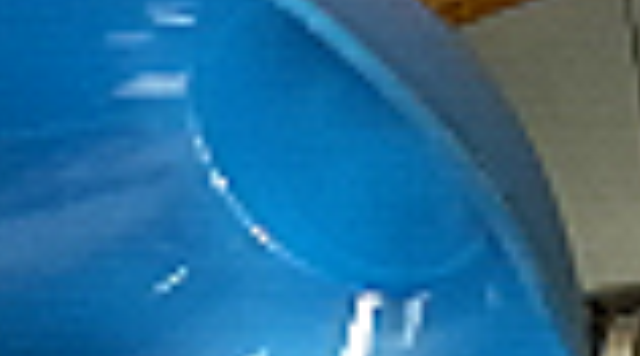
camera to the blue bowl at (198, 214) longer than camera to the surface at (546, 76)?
No

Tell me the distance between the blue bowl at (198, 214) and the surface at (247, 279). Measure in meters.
About 0.022 m

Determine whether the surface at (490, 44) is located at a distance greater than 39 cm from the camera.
Yes

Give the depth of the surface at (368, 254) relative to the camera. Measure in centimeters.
About 19.7 cm

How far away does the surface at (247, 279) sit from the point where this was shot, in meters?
About 0.212 m

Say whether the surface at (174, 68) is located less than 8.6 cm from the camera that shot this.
No

